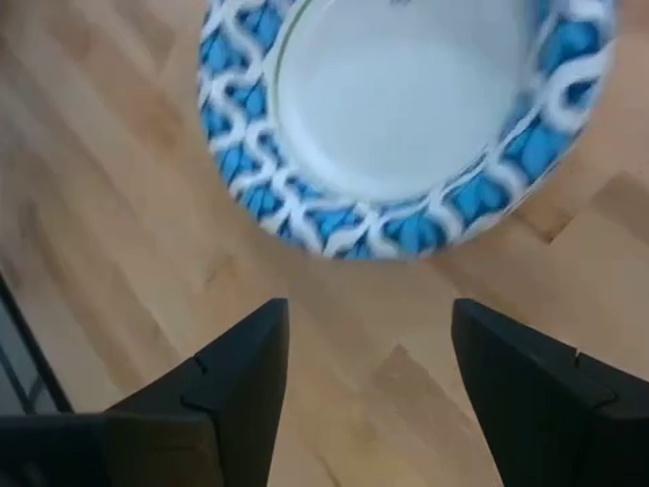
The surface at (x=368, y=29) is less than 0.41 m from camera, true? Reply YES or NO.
YES.
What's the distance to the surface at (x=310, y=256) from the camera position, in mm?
Roughly 262 mm.
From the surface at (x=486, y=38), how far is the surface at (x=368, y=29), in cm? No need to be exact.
Roughly 6 cm.
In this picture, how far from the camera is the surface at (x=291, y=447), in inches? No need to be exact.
Roughly 11 in.
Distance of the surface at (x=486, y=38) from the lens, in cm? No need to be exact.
Roughly 20 cm.
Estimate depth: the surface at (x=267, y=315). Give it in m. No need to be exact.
Roughly 0.09 m.
